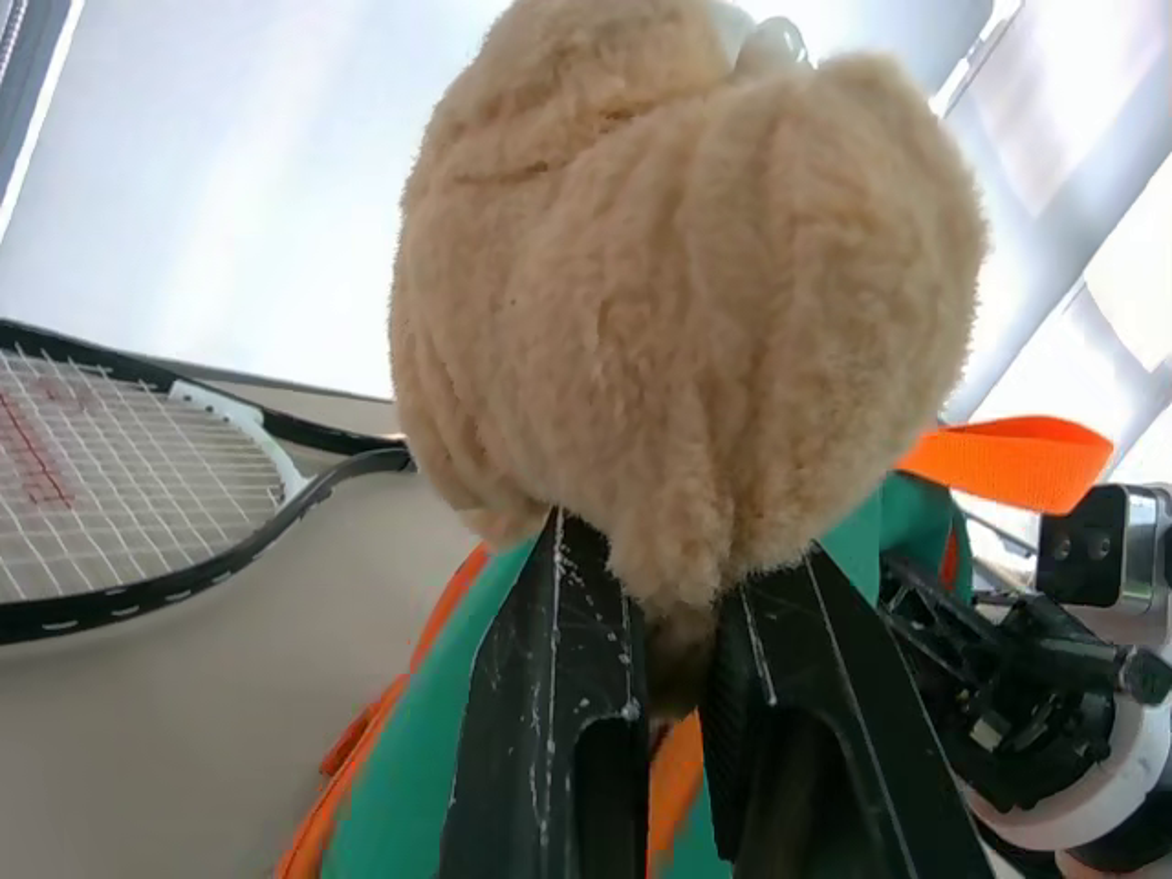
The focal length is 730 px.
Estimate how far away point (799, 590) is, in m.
0.063
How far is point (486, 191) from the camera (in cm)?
7.5
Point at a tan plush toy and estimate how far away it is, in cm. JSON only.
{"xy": [693, 248], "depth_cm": 6.0}
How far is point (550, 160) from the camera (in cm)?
7.2
